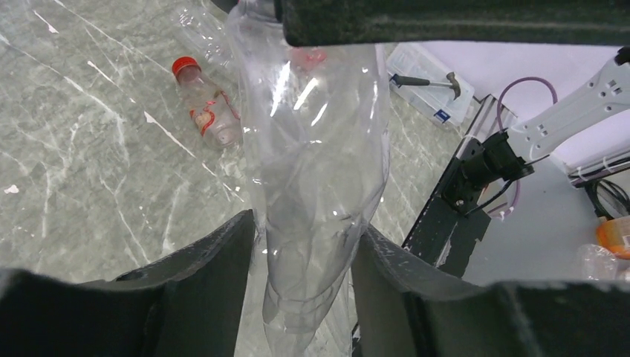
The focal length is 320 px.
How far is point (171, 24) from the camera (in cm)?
54.6
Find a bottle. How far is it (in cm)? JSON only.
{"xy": [215, 118], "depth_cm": 44.4}
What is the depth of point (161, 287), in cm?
6.2
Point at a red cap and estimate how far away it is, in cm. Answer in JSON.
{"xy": [182, 62], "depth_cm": 48.0}
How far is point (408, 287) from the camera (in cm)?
6.6
